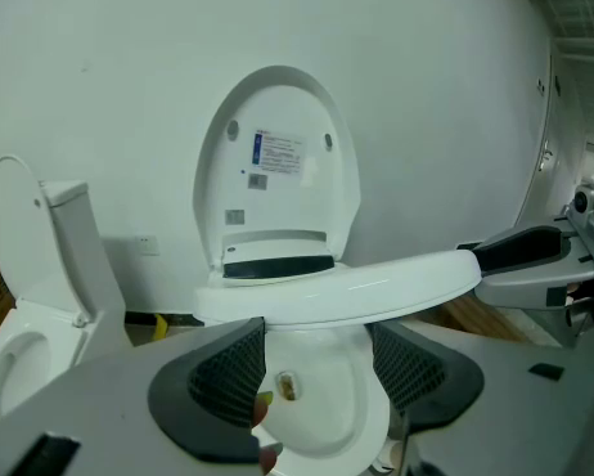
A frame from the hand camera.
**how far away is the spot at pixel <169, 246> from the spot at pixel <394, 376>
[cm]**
76.0 cm

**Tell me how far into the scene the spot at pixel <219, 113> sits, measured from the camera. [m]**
0.378 m

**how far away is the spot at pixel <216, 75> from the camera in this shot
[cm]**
42.6 cm

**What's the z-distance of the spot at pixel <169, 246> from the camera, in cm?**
64.1 cm

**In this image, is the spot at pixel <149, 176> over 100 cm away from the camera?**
No

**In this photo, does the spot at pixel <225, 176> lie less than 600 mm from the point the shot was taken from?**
Yes

